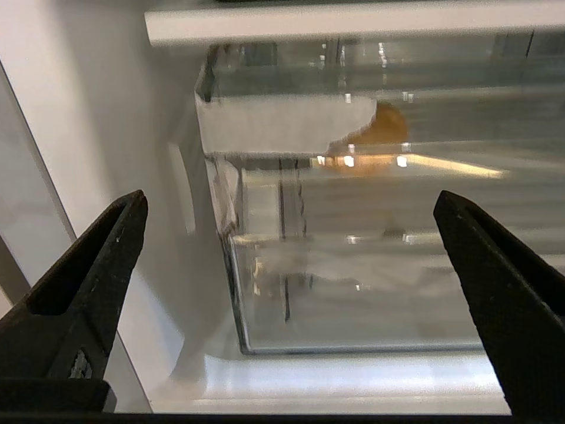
> How far back from the lens is the spot at x=457, y=228? No need to be exact.
Roughly 4 inches
> How far back from the lens is the spot at x=420, y=23? No need to be exact.
Roughly 4 inches
> How far back from the lens is the spot at x=454, y=223? No need to be exact.
Roughly 5 inches
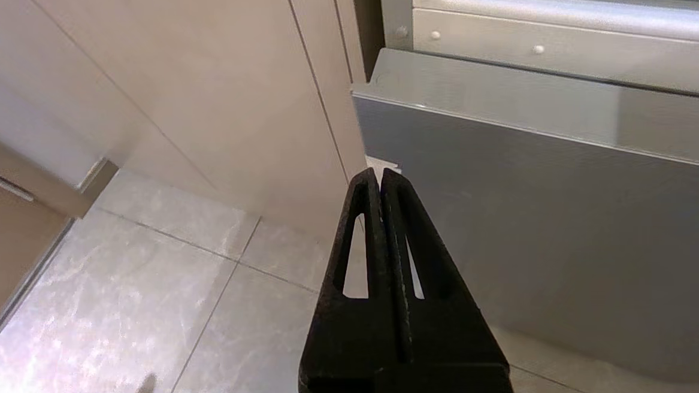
> How far back from the lens is the spot at x=127, y=289? No need to be exact.
Roughly 46 inches
> How far back from the lens is the spot at x=626, y=147? No need to be exact.
Roughly 11 inches
> How far back from the lens is the spot at x=467, y=151? No need to be exact.
Roughly 13 inches
